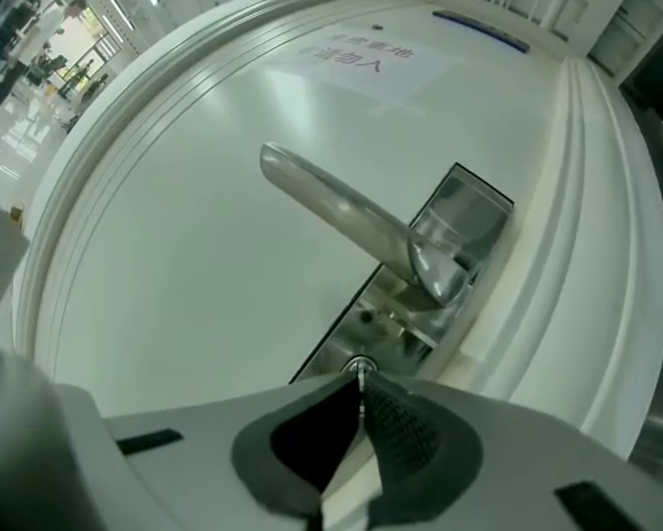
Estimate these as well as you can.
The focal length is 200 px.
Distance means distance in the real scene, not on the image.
Query: how far between pixel (x=336, y=294) and pixel (x=273, y=216)
Reply in plain English.
Result: About 3.6 inches, straight-line.
Query: What's the camera depth reading for pixel (x=182, y=264)? Reply in plain English.
Result: That's 7.3 inches.
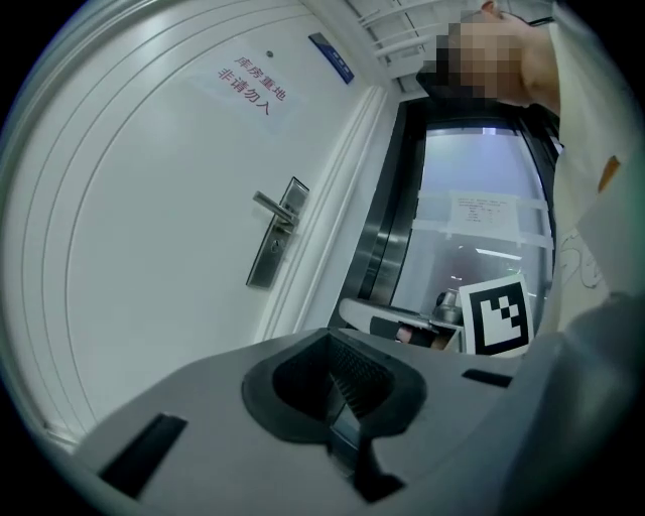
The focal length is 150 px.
Query: how far between the lock plate @ (x=270, y=242) and pixel (x=413, y=256)
Reply in plain English.
Result: About 23.4 inches, straight-line.
Query: What's the camera depth reading for the lock plate @ (x=270, y=242)? Reply in plain English.
Result: That's 15.6 inches.
